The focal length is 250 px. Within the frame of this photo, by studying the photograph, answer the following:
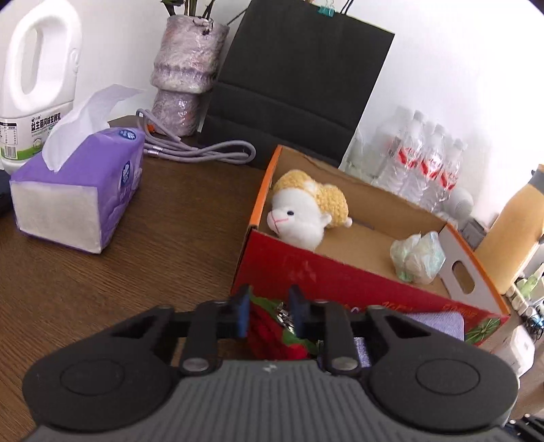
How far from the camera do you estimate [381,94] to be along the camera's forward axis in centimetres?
44.7

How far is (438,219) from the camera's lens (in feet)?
1.232

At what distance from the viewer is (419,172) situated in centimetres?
47.6

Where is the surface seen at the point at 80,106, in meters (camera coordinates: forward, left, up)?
(0.123, 0.131, 0.083)

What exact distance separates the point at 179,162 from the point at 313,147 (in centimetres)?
22.6

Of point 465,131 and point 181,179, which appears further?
point 465,131

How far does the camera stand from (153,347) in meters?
0.064

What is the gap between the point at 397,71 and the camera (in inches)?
16.27

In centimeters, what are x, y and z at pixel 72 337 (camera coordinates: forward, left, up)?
(11.9, 13.2, -7.3)

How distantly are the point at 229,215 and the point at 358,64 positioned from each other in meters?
0.321

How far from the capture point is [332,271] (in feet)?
0.554

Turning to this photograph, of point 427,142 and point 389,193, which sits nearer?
point 389,193

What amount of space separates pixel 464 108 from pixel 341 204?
0.453 metres

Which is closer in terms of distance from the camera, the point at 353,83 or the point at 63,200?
the point at 63,200

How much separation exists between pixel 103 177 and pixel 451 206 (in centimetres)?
65.1

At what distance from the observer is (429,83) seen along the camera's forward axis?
41.0 centimetres

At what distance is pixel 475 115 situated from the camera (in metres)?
0.419
